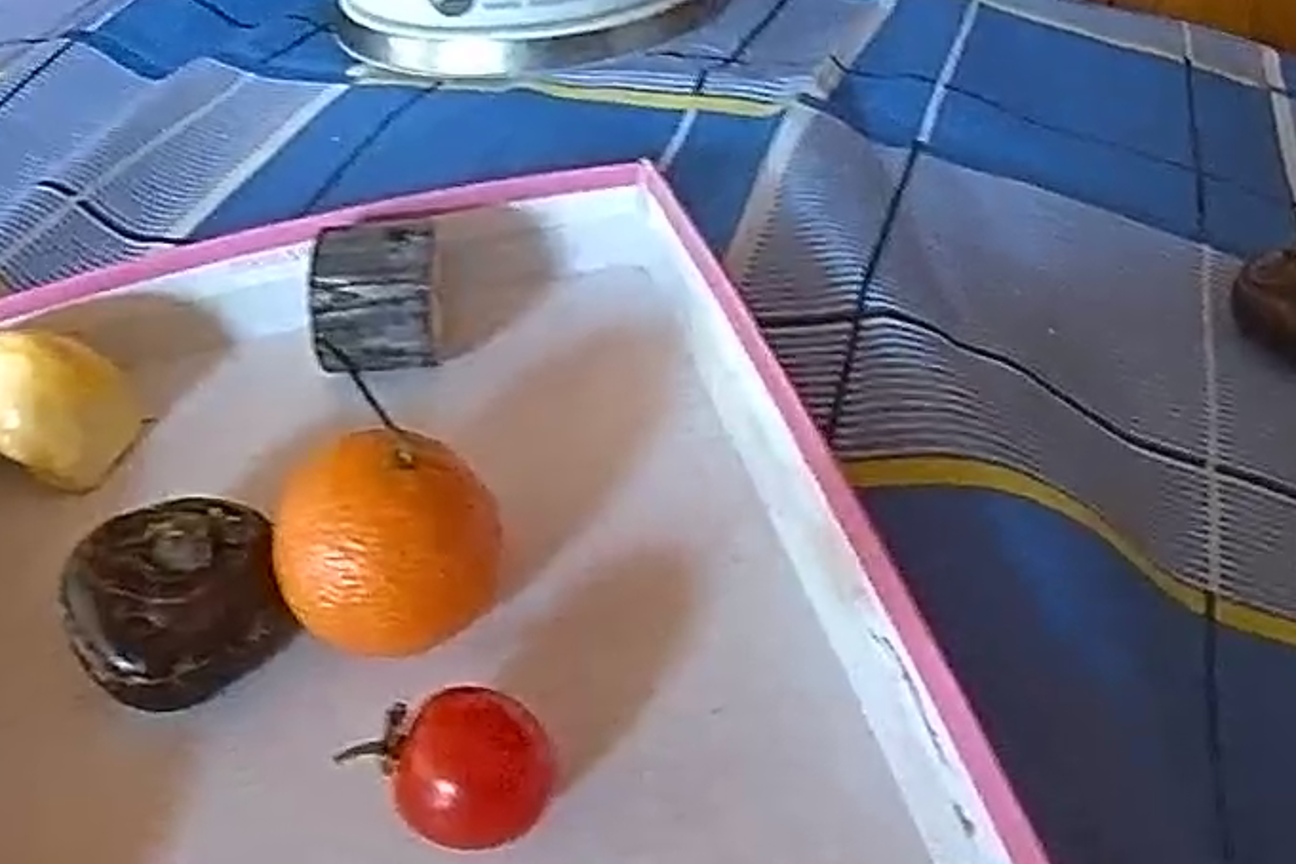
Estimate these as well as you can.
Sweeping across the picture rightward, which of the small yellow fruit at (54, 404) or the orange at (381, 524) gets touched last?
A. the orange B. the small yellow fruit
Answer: A. the orange
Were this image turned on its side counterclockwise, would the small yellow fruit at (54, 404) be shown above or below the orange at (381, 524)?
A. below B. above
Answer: A. below
